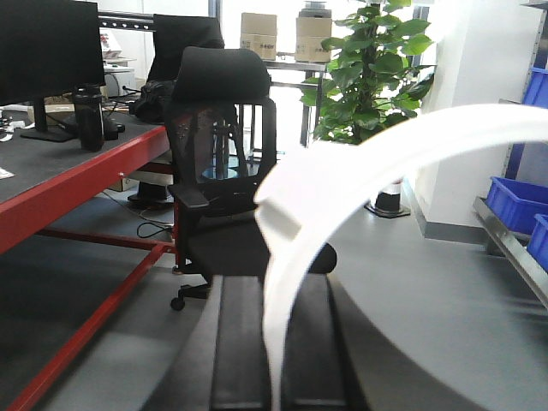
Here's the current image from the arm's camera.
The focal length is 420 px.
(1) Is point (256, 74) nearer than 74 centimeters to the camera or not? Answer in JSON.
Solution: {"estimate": false}
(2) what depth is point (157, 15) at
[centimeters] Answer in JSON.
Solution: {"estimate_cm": 201.3}
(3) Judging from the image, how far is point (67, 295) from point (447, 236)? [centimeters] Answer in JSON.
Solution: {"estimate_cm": 202.3}
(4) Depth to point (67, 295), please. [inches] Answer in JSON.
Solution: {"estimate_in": 75.3}
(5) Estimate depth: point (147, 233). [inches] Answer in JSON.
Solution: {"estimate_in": 96.0}
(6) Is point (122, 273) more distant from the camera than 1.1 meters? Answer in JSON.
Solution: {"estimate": true}
